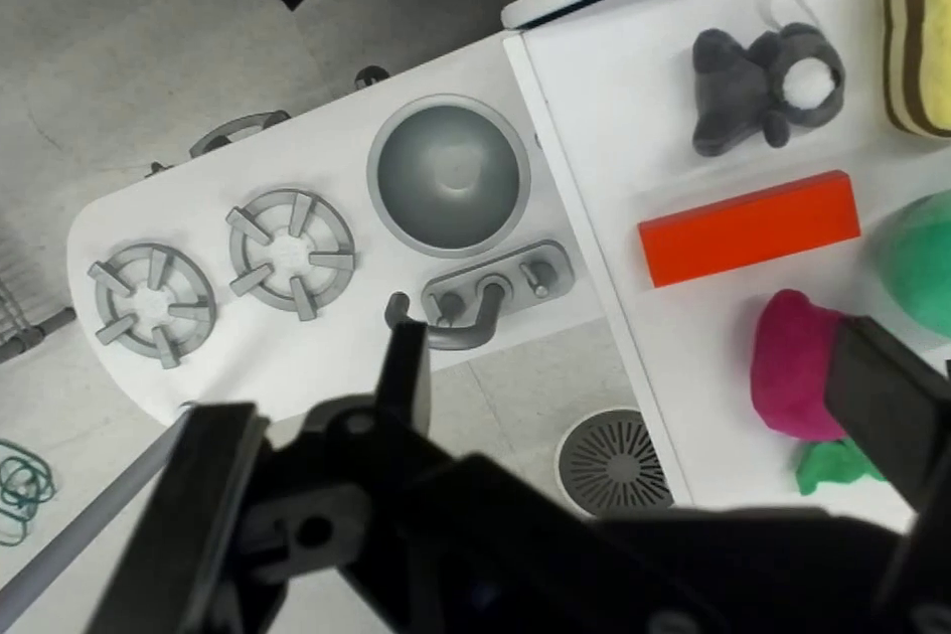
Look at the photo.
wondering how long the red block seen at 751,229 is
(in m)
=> around 0.091 metres
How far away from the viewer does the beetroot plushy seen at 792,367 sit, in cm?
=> 31.8 centimetres, roughly.
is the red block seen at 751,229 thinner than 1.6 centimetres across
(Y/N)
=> N
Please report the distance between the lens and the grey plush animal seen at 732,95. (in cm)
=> Approximately 29.5 centimetres.
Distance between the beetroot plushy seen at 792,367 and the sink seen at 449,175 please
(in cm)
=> Just about 49.9 centimetres.
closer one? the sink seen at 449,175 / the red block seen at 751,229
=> Pretty sure it's the red block.
